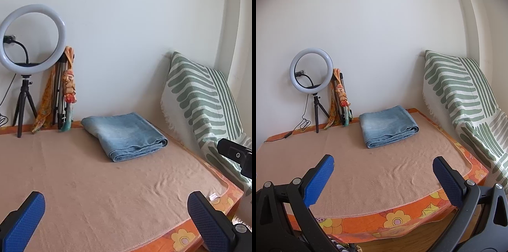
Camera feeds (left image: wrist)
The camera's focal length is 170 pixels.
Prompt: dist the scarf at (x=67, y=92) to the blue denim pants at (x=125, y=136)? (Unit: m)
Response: approximately 0.241m

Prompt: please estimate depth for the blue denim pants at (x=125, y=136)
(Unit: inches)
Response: approximately 22.9in

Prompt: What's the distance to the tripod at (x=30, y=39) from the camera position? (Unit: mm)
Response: approximately 392mm

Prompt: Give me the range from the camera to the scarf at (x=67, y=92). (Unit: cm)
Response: approximately 48.2cm

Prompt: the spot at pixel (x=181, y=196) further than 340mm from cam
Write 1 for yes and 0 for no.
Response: 1

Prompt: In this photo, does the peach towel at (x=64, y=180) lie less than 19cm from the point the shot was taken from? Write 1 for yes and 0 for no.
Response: 0

